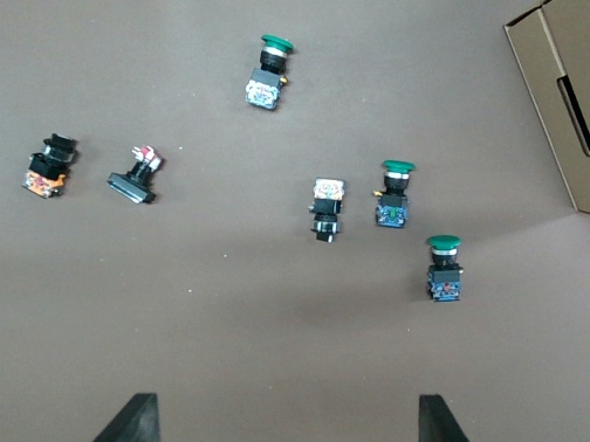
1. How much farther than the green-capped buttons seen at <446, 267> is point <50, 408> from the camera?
9.0 centimetres.
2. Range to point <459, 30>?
52.5 centimetres.
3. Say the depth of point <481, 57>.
52.8 centimetres.
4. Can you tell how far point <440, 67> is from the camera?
53.2 centimetres.
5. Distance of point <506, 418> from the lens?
59.2 centimetres.
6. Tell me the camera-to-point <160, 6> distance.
54.6 centimetres.
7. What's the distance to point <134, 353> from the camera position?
61.5 centimetres.
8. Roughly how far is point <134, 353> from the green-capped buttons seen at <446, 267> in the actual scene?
42.9 centimetres.
